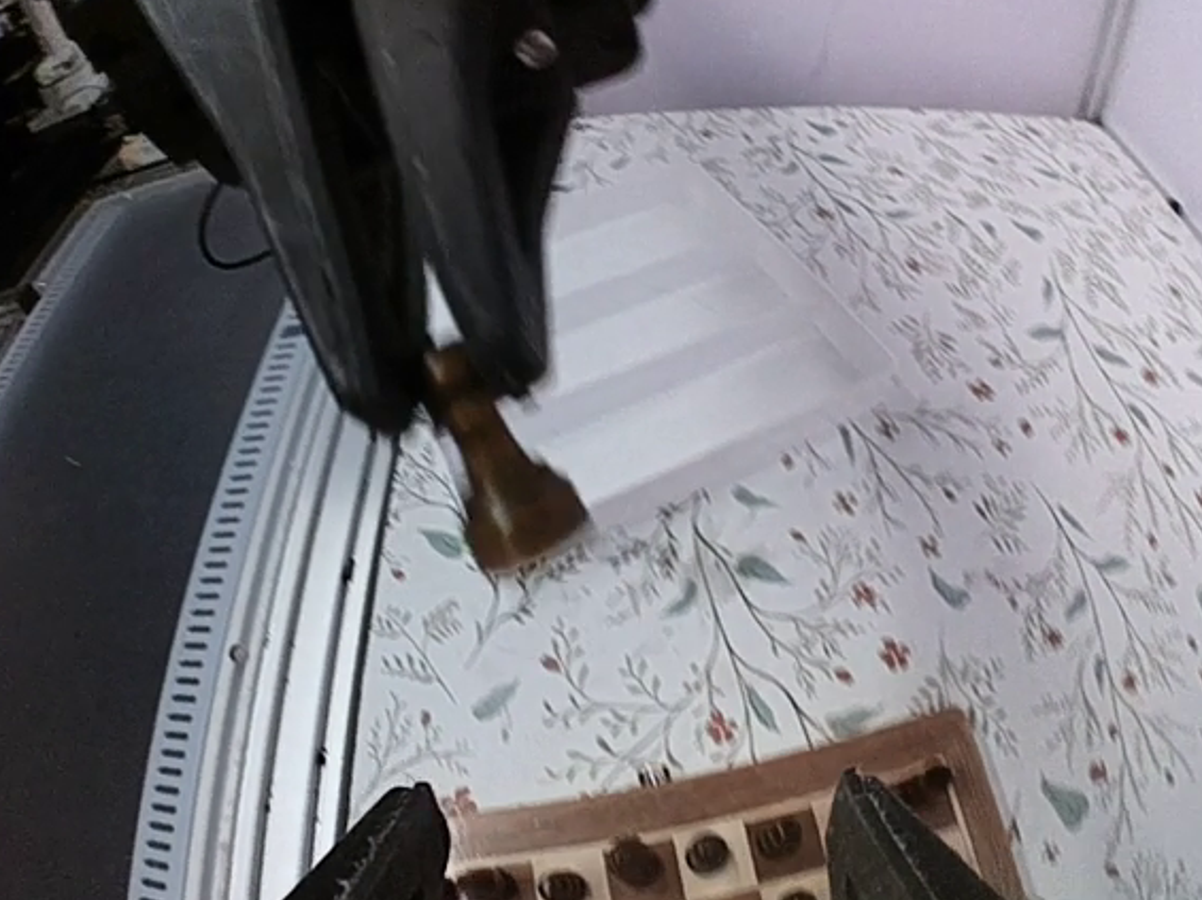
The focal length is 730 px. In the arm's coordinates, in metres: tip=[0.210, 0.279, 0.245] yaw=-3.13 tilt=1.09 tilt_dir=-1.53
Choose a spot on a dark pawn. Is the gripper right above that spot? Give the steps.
Dark pawn: pixel (630, 858)
Where the gripper would land: (665, 884)
Error right in the picture ~ -0.014 m
Error up in the picture ~ 0.011 m
Picture right, in the arm's axes = (cos(yaw), sin(yaw)) = (cos(-3.13), sin(-3.13)) = (-1.000, -0.012)
Picture up, in the arm's axes = (-sin(yaw), cos(yaw)) = (0.012, -1.000)
Move = error right * picture right + error up * picture up = -0.014 * (-1.000, -0.012) + 0.011 * (0.012, -1.000) = (0.014, -0.011) m
Target = tip + move = (0.210, 0.279) + (0.014, -0.011) = (0.224, 0.268) m
Length of the move = sqrt(0.014**2 + (-0.011)**2) = 0.018 m
Lined up (within 0.02 m)? 0.018 < 0.02, so yes
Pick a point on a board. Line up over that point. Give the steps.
Board: pixel (928, 760)
Where the gripper would land: (665, 884)
Error right in the picture ~ 0.120 m
Error up in the picture ~ 0.044 m
Picture right, in the arm's axes = (cos(yaw), sin(yaw)) = (cos(-3.13), sin(-3.13)) = (-1.000, -0.012)
Picture up, in the arm's axes = (-sin(yaw), cos(yaw)) = (0.012, -1.000)
Move = error right * picture right + error up * picture up = 0.120 * (-1.000, -0.012) + 0.044 * (0.012, -1.000) = (-0.119, -0.045) m
Target = tip + move = (0.210, 0.279) + (-0.119, -0.045) = (0.091, 0.234) m
Length of the move = sqrt((-0.119)**2 + (-0.045)**2) = 0.127 m
Already lined up (within 0.02 m)? 0.127 >= 0.02, so no
